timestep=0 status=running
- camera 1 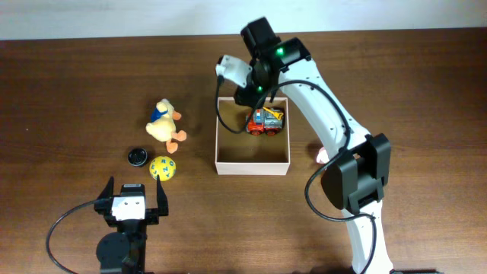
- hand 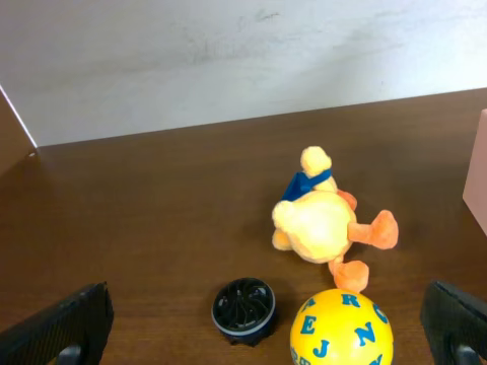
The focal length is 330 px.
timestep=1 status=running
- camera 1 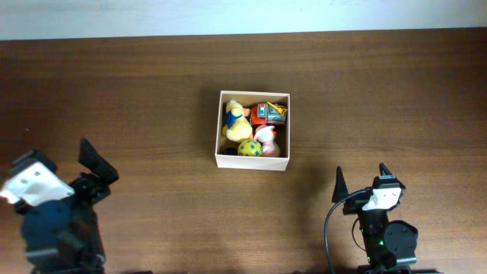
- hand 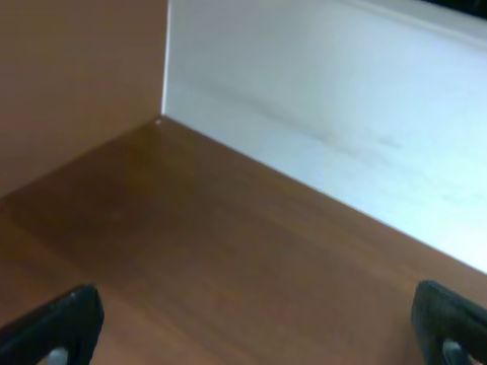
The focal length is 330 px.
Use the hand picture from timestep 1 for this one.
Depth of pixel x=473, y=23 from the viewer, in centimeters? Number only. 46.2
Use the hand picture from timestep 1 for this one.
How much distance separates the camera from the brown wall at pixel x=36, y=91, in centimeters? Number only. 53.0
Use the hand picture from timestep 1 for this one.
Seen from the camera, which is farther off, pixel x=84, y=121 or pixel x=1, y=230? pixel x=84, y=121
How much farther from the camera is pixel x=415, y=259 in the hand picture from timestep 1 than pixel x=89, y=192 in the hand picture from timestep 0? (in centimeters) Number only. 9.9
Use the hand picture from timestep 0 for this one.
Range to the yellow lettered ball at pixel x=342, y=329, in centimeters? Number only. 20.2
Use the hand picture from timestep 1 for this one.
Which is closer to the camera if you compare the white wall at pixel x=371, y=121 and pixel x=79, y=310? pixel x=79, y=310
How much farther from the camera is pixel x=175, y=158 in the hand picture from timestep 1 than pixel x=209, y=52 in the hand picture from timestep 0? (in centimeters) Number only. 14.1
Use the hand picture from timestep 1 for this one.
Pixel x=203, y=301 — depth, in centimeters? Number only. 47.3
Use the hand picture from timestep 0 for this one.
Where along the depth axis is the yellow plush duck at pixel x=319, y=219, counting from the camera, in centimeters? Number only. 28.2
